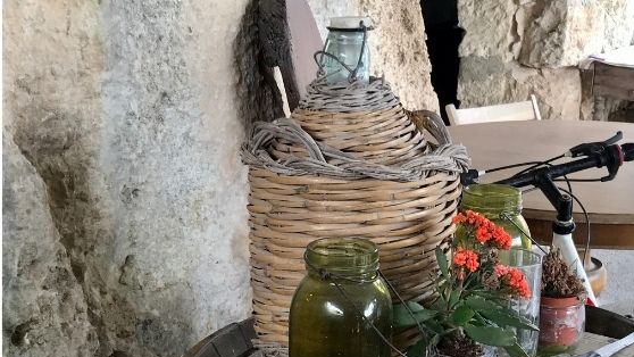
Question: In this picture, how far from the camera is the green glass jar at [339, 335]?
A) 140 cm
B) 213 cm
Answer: A

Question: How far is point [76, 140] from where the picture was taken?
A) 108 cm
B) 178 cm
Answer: B

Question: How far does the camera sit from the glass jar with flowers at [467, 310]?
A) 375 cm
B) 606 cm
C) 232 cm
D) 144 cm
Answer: D

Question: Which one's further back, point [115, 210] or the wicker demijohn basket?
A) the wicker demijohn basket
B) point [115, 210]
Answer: B

